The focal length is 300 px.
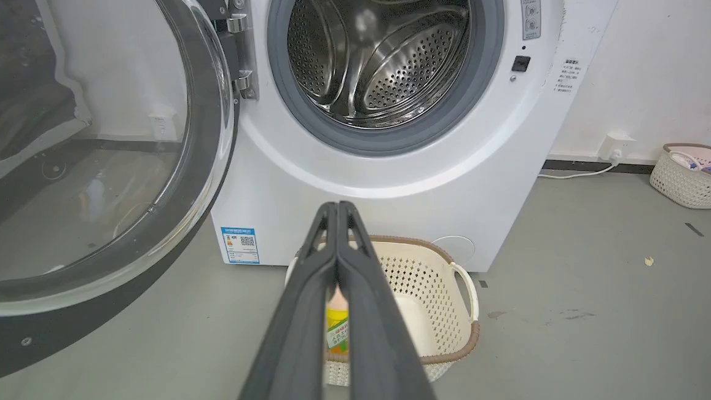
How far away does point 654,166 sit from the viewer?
1.184 m

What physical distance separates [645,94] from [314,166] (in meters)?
1.214

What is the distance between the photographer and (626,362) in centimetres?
58.6

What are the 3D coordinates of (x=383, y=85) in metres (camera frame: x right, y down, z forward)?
(0.074, -0.317, 0.822)

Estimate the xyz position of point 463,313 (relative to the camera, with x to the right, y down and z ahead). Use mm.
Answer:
(175, 186, 499)

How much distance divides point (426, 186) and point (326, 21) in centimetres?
48.9

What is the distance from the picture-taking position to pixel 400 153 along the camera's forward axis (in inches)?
21.01

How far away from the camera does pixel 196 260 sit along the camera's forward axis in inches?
27.95

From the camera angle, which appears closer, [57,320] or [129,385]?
[57,320]

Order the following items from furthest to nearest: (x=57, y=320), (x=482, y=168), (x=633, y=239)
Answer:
(x=633, y=239), (x=482, y=168), (x=57, y=320)

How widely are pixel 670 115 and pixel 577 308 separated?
0.927 meters

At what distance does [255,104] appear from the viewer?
18.43 inches

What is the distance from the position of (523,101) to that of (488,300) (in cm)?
44.0

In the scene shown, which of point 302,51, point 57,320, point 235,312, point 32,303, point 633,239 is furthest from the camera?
point 633,239

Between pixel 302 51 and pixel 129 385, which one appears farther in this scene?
pixel 302 51

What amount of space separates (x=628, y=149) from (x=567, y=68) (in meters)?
0.995

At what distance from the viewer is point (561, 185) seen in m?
1.104

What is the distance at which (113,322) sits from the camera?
22.34 inches

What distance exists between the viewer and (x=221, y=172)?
317 mm

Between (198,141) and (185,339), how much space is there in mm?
430

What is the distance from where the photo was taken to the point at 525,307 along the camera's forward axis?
67.9cm

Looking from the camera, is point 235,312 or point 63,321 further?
point 235,312

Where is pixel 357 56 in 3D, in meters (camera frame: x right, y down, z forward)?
(0.003, -0.375, 0.774)
